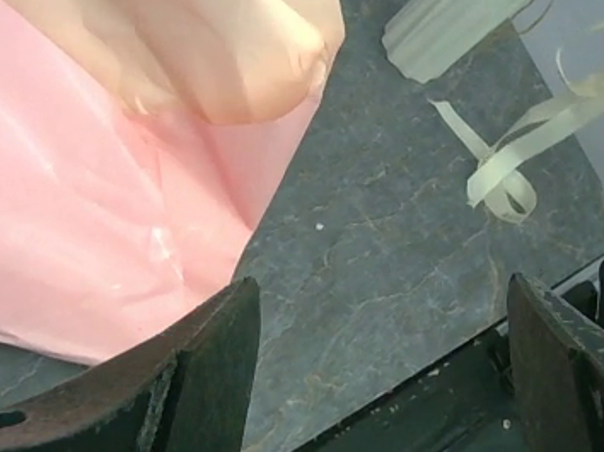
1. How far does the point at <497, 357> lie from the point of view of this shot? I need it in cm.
around 62.3 centimetres
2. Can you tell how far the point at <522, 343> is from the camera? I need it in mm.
around 129 millimetres
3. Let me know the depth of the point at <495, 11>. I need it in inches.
around 24.6 inches
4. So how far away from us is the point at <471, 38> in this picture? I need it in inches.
around 26.0 inches
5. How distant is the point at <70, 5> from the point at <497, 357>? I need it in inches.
around 18.2 inches
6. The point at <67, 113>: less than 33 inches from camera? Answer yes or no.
yes
